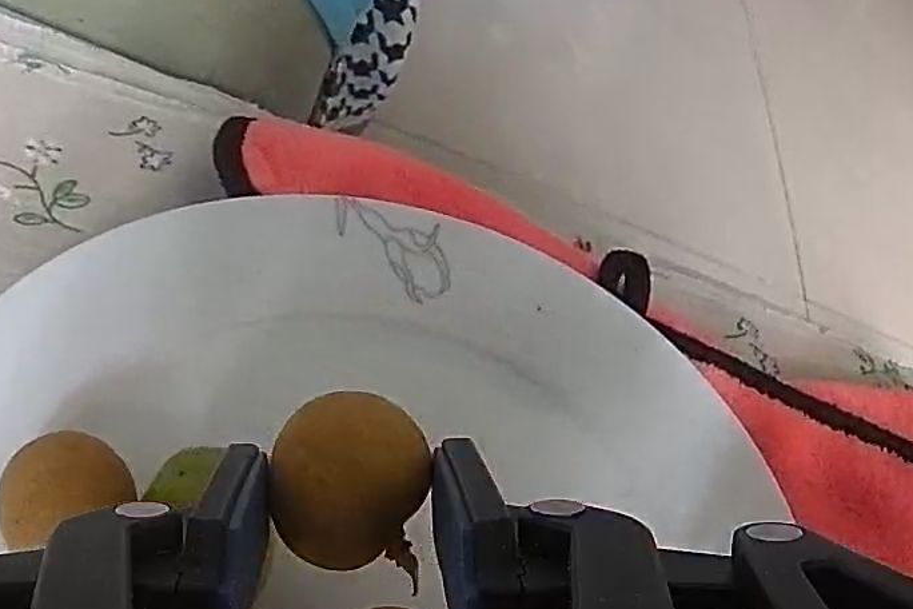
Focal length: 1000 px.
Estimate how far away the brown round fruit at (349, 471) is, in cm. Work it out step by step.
Physical span ≈ 2.7 cm
Edge pixels: (341, 572), (357, 391)
Span in pixels = √((357 − 341)² + (572 − 391)²) = 182 px
Distance from the camera = focal length × physical span ÷ span in pixels = 1000 × 2.7 ÷ 182 = 14.8 cm
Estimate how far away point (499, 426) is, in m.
0.234
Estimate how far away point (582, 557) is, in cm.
9.5
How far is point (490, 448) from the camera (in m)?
0.230
